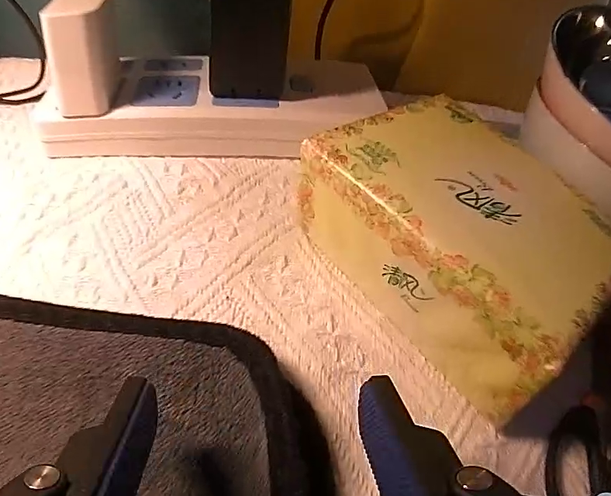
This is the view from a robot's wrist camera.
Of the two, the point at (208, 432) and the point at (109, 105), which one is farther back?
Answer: The point at (109, 105) is farther.
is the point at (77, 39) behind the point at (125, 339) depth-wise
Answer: Yep.
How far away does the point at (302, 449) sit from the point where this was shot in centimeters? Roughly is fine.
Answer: 14 cm, roughly.
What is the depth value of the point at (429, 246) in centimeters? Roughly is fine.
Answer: 15 cm from the camera.
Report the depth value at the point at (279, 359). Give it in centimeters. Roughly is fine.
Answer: The point at (279, 359) sits about 17 cm away.
